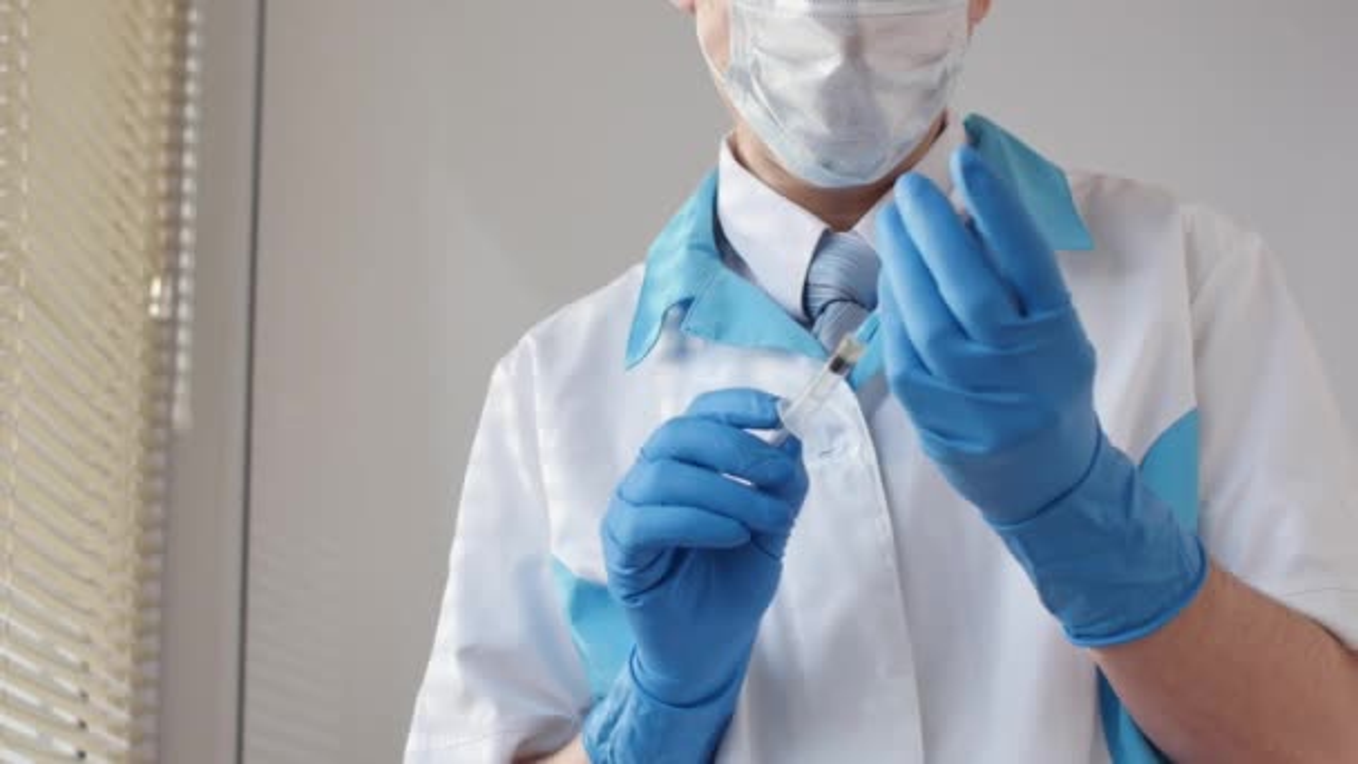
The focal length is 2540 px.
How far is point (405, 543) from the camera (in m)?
1.759
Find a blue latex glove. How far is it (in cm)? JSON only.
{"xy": [1021, 407], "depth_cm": 109.8}
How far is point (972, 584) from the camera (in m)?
1.267
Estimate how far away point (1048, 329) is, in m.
1.094
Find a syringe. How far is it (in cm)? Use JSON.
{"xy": [818, 389], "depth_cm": 119.0}
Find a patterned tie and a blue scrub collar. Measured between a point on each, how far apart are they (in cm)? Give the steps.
Patterned tie: at (840, 287), depth: about 131.1 cm
Blue scrub collar: at (758, 311), depth: about 131.4 cm
Gap across the image: about 4.4 cm
Depth gap = 131.4 - 131.1 = 0.3 cm
Straight-line distance = sqrt(gap across the image^2 + depth gap^2) = sqrt(4.4^2 + 0.3^2) = 4.4 cm
